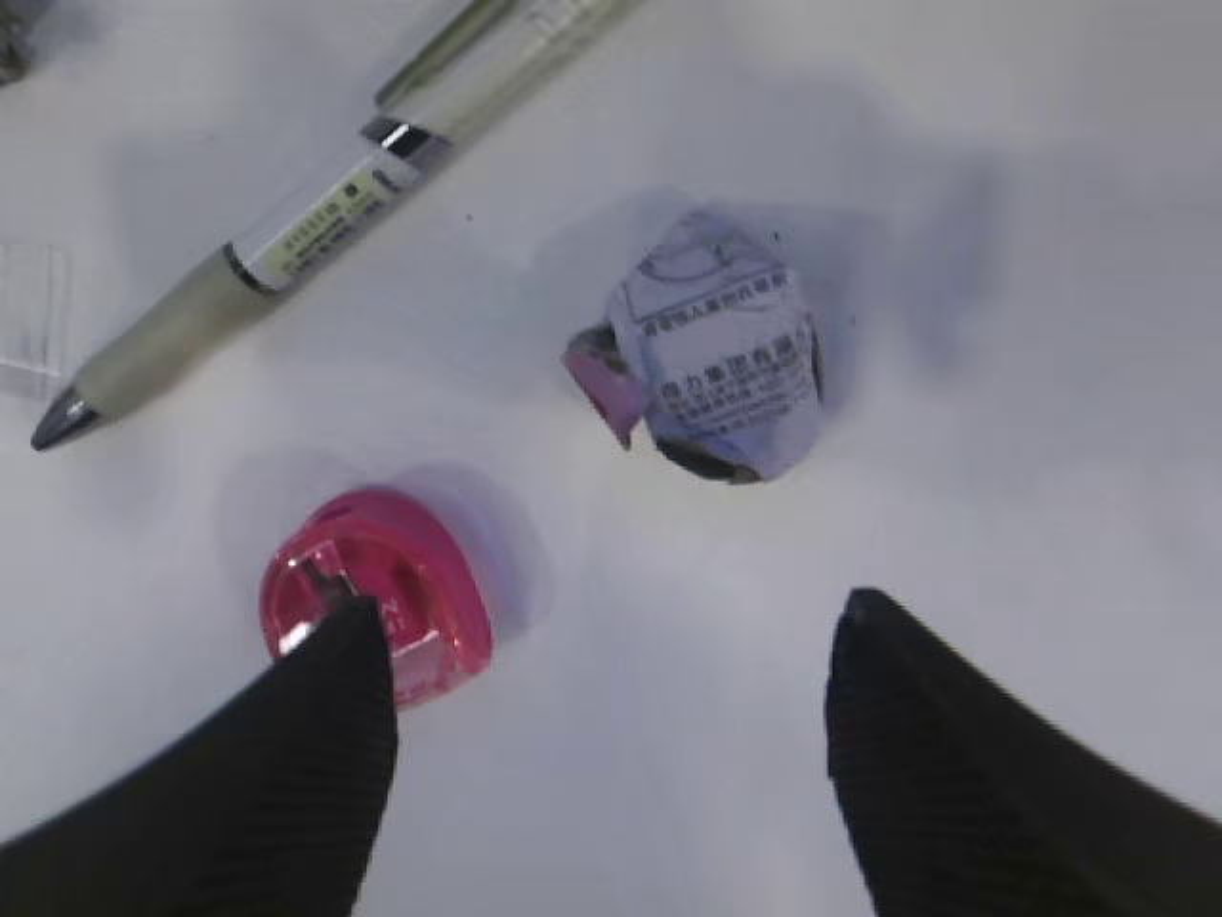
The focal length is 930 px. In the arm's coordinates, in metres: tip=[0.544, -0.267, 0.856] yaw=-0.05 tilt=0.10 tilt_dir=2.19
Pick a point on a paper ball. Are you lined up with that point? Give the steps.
Paper ball: at (722, 375)
Spot straight below the gripper: (619, 449)
Offset right in the picture ≈ 0.017 m
Offset up in the picture ≈ 0.021 m
Picture right, in the arm's axes = (cos(yaw), sin(yaw)) = (cos(-0.05), sin(-0.05)) = (0.999, -0.050)
Picture up, in the arm's axes = (-sin(yaw), cos(yaw)) = (0.050, 0.999)
Move = offset right · picture right + offset up · picture up = 0.017 · (0.999, -0.050) + 0.021 · (0.050, 0.999) = (0.018, 0.020) m
New position = tip + move = (0.544, -0.267) + (0.018, 0.020) = (0.562, -0.247) m
Distance to move = √(0.018² + 0.020²) = 0.027 m
Lined up (within 0.02 m)? 0.027 ≥ 0.02, so no
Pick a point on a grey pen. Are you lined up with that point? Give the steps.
Grey pen: at (289, 251)
Spot straight below the gripper: (619, 449)
Offset right in the picture ≈ -0.057 m
Offset up in the picture ≈ 0.037 m
Picture right, in the arm's axes = (cos(yaw), sin(yaw)) = (cos(-0.05), sin(-0.05)) = (0.999, -0.050)
Picture up, in the arm's axes = (-sin(yaw), cos(yaw)) = (0.050, 0.999)
Move = offset right · picture right + offset up · picture up = -0.057 · (0.999, -0.050) + 0.037 · (0.050, 0.999) = (-0.055, 0.040) m
New position = tip + move = (0.544, -0.267) + (-0.055, 0.040) = (0.489, -0.227) m
Distance to move = √((-0.055)² + 0.040²) = 0.068 m
Lined up (within 0.02 m)? 0.068 ≥ 0.02, so no
